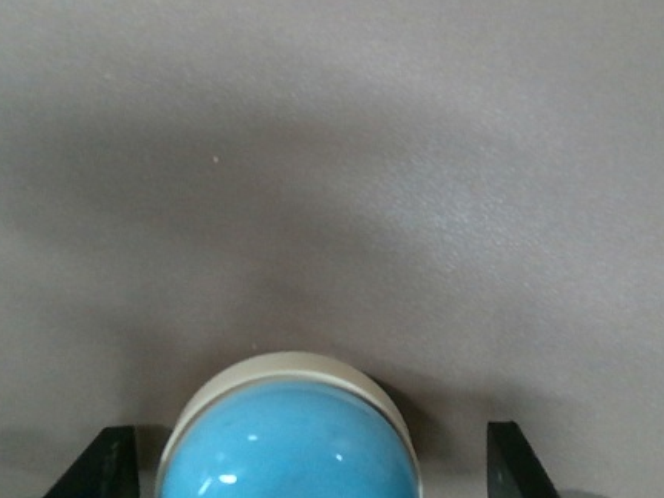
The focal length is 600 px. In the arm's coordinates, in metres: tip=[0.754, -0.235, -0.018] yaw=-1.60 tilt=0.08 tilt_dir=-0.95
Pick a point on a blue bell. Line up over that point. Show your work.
Blue bell: pixel (288, 489)
Where the gripper would land: (311, 434)
Error right in the image: about -0.005 m
Error up in the image: about 0.010 m (measured parallel to the ground, though from here the point appears below the landing spot)
Image right, in the arm's axes = (cos(yaw), sin(yaw)) = (cos(-1.60), sin(-1.60)) = (-0.029, -1.000)
Image up, in the arm's axes = (-sin(yaw), cos(yaw)) = (1.000, -0.029)
Move = error right * image right + error up * image up = -0.005 * (-0.029, -1.000) + 0.010 * (1.000, -0.029) = (0.010, 0.005) m
Target = tip + move = (0.754, -0.235) + (0.010, 0.005) = (0.764, -0.230) m
Distance to move = sqrt(0.010^2 + 0.005^2) = 0.011 m
Already lined up (within 0.02 m)? 0.011 < 0.02, so yes
